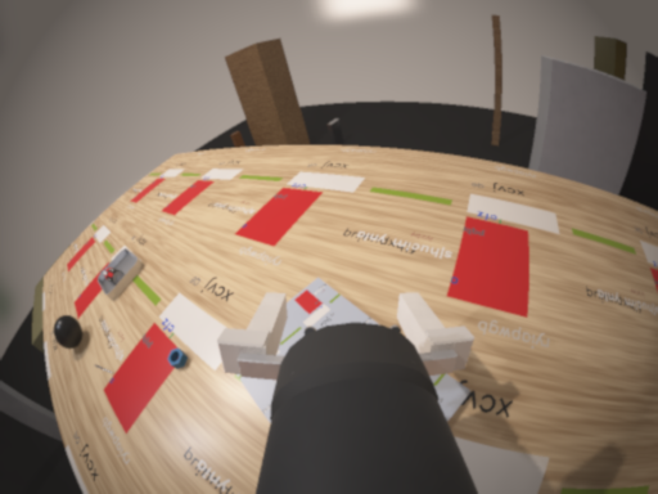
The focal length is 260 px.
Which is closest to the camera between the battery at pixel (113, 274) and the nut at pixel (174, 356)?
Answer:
The nut.
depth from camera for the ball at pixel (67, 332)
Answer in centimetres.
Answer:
Approximately 23.9 centimetres.
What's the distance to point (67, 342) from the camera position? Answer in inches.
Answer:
Approximately 9.3 inches.
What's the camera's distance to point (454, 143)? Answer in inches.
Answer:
Approximately 92.5 inches.
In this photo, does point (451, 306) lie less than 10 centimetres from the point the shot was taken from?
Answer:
No.
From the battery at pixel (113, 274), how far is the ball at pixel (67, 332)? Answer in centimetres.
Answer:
Approximately 13.2 centimetres.
